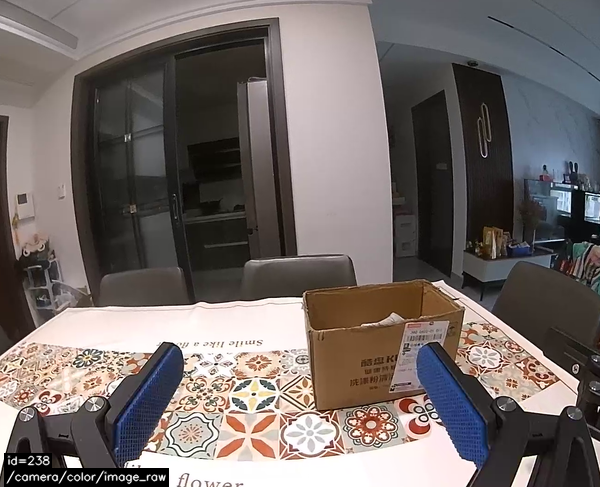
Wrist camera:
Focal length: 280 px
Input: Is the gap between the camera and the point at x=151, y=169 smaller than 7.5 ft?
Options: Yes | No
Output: Yes
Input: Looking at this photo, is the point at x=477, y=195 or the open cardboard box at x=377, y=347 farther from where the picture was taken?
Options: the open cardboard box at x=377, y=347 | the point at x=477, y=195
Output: the point at x=477, y=195
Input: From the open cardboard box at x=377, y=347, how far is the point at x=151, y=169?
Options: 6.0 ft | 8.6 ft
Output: 6.0 ft
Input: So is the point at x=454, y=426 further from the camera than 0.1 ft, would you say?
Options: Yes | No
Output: Yes
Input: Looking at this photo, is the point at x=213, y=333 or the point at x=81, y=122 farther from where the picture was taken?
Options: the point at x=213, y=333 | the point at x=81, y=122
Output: the point at x=81, y=122
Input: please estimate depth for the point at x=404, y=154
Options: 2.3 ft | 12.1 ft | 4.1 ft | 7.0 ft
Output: 12.1 ft
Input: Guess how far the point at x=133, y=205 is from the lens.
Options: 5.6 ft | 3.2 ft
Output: 5.6 ft
